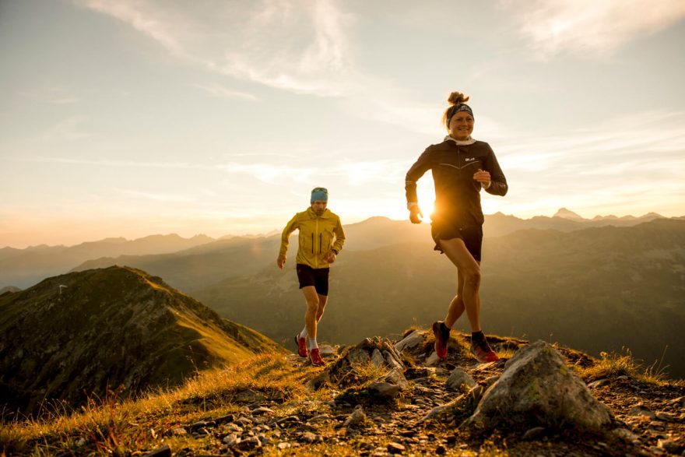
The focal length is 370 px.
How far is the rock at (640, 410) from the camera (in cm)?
390.4
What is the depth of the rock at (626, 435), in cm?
311.1
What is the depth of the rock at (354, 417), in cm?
401.2
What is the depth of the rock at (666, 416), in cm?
361.5
